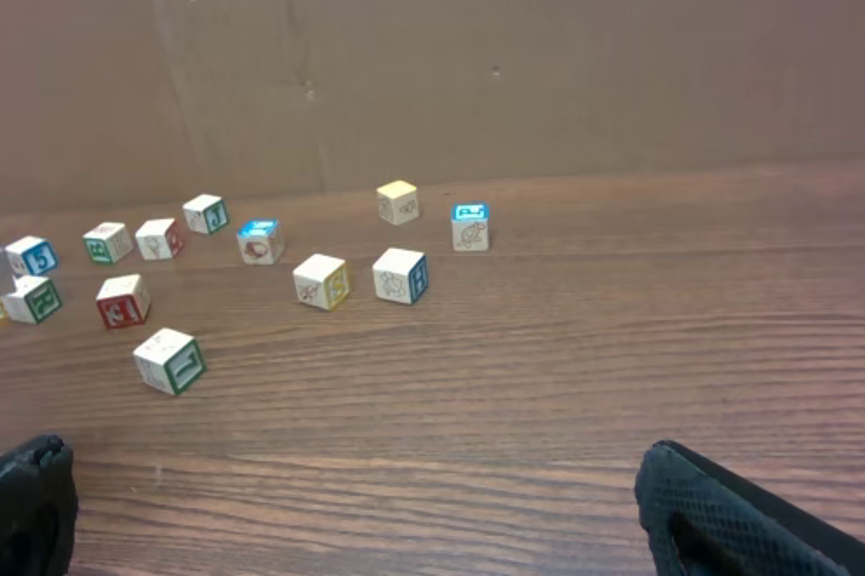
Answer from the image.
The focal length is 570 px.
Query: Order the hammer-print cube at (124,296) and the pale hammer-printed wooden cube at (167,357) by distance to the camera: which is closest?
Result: The nearer one is the pale hammer-printed wooden cube.
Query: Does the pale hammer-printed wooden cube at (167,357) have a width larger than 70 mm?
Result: no
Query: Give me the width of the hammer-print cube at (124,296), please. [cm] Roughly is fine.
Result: Roughly 4 cm.
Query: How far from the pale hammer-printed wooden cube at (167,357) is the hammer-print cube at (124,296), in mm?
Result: Somewhere around 108 mm.
